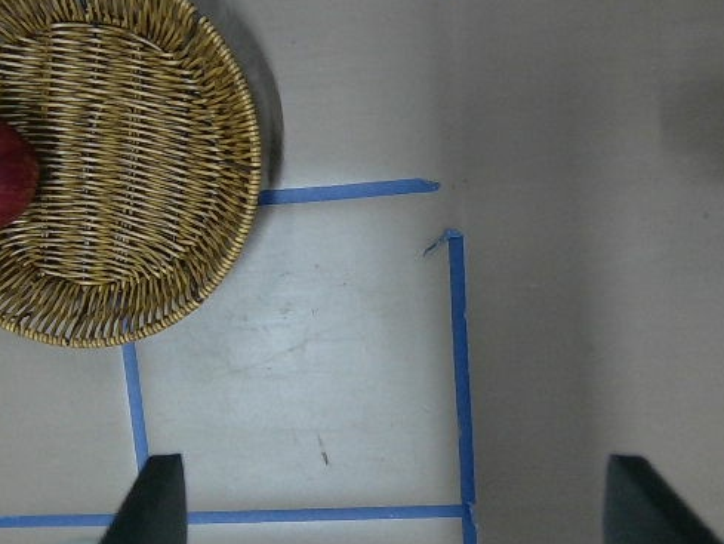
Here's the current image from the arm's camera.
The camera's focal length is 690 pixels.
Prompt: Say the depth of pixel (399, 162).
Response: Depth: 45.6 centimeters.

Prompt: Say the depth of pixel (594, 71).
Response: Depth: 43.8 centimeters.

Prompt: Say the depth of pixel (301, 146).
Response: Depth: 45.7 centimeters.

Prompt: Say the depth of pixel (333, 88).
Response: Depth: 44.9 centimeters.

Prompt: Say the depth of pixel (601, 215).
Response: Depth: 45.6 centimeters.

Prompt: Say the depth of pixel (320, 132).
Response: Depth: 45.5 centimeters.

